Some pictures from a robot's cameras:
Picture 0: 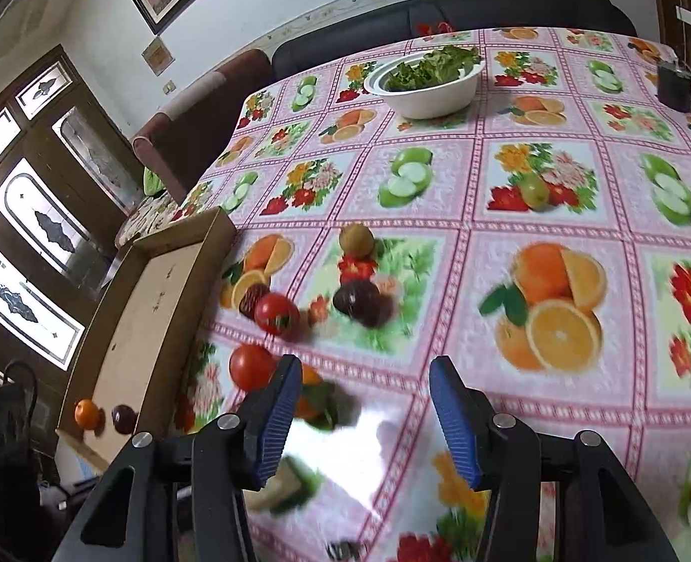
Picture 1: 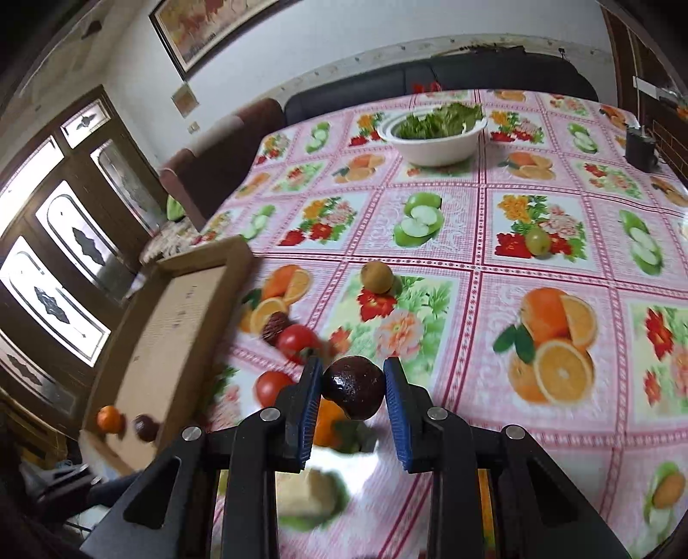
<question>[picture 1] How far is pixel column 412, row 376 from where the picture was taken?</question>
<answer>6.4 inches</answer>
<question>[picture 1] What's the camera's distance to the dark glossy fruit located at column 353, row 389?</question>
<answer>4.2 inches</answer>
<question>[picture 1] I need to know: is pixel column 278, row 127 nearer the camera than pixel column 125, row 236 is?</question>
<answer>yep</answer>
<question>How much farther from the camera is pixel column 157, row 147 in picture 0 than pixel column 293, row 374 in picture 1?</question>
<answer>35.3 inches</answer>
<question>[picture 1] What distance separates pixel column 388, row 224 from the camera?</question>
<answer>10.4 inches</answer>
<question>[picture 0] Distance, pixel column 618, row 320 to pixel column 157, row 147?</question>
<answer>59.7 inches</answer>
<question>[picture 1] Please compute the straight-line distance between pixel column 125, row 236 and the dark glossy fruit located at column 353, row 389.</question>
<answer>132.1 inches</answer>
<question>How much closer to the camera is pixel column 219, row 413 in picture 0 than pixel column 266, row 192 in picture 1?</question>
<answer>9.1 inches</answer>
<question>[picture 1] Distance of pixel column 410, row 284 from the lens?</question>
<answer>8.2 inches</answer>
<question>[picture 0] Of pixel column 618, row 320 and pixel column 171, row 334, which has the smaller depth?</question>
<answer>pixel column 618, row 320</answer>
